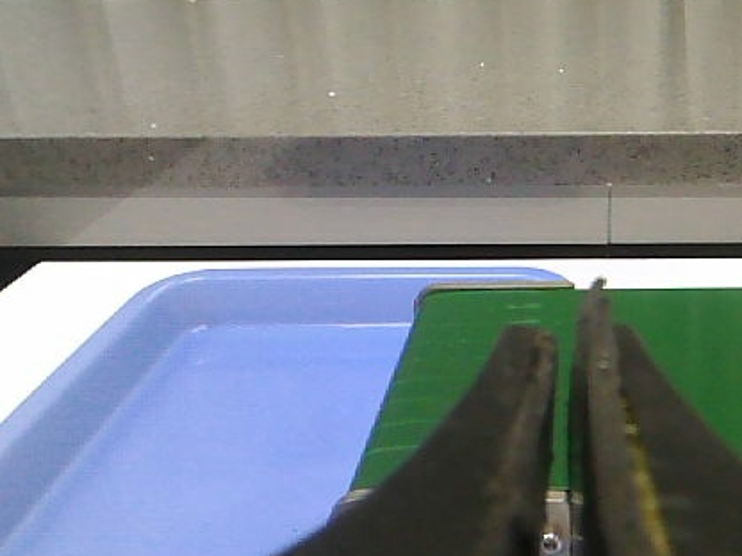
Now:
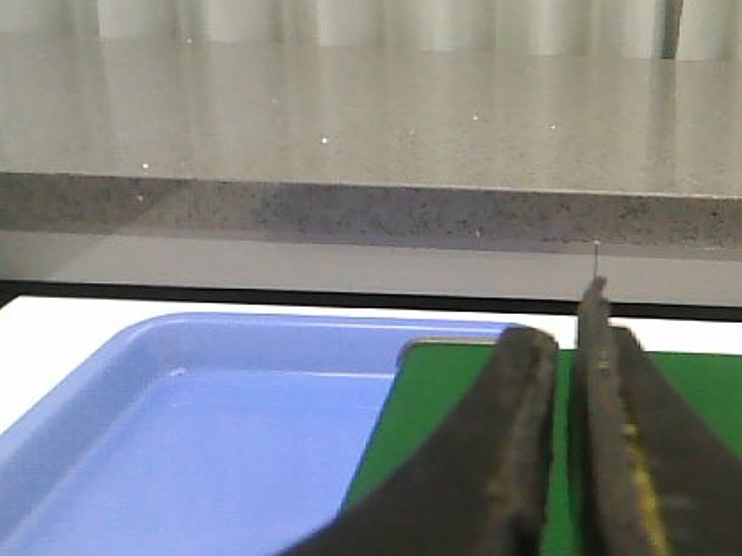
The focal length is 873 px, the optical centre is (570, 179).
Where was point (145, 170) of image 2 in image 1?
[154, 130]
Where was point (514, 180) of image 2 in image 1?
[524, 125]
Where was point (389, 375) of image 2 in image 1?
[408, 324]
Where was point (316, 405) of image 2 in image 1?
[338, 355]
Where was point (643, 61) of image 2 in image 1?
[650, 1]
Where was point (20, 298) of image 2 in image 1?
[39, 264]
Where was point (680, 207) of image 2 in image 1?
[693, 145]
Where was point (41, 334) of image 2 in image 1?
[63, 297]
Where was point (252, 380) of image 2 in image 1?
[273, 333]
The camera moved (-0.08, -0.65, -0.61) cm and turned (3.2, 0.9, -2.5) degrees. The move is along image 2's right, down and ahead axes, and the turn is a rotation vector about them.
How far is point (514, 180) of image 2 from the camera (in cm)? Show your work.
Same point in image 1: (524, 125)
Lens distortion: small
Corrected for the turn = (524, 125) rotated by (-3.2, -0.9, 2.5) degrees = (512, 172)
Shift in y = 172 − 180 = -8 px, too small to triangulate
Estimated depth ≈ 62.5 cm
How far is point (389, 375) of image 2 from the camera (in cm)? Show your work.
Same point in image 1: (408, 324)
Lens distortion: small
Corrected for the turn = (408, 324) rotated by (-3.2, -0.9, 2.5) degrees = (385, 367)
Shift in y = 367 − 375 = -8 px, too small to triangulate
Estimated depth ≈ 53.4 cm
